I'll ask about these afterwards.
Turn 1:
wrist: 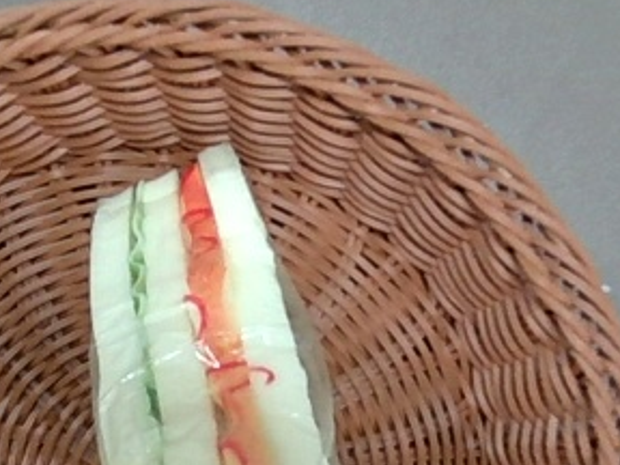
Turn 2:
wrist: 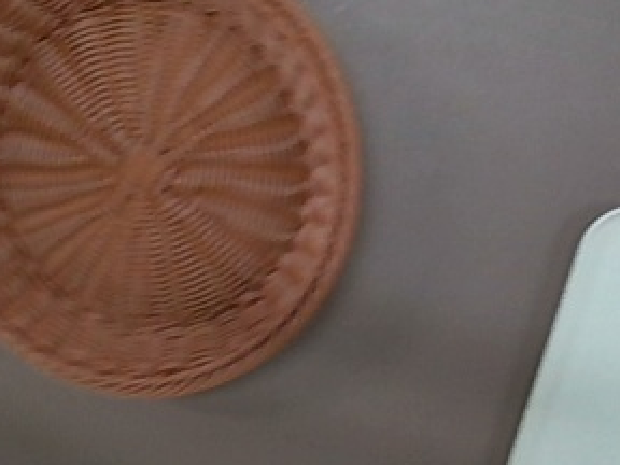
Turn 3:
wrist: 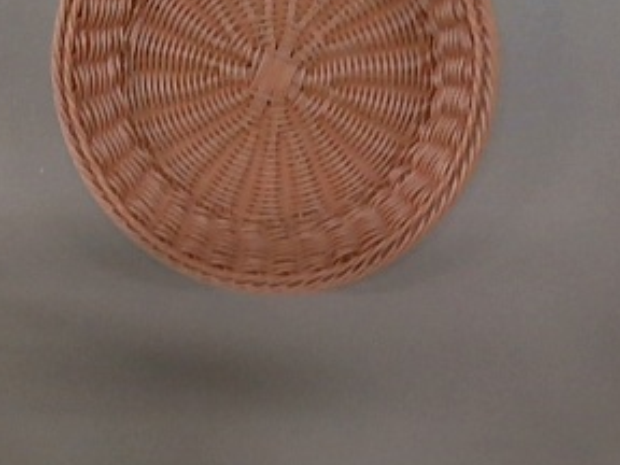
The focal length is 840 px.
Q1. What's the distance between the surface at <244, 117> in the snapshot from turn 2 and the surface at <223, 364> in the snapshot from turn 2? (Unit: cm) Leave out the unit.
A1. 16.3

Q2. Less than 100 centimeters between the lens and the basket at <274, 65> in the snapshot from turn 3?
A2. Yep.

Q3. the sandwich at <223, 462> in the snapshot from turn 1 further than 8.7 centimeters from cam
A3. Yep.

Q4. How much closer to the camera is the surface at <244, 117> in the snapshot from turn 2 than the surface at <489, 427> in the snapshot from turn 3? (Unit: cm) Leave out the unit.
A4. 12.0

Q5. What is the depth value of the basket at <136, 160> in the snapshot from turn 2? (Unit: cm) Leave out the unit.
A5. 56.8

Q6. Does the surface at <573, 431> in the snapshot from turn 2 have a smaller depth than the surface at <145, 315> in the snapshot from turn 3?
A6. Yep.

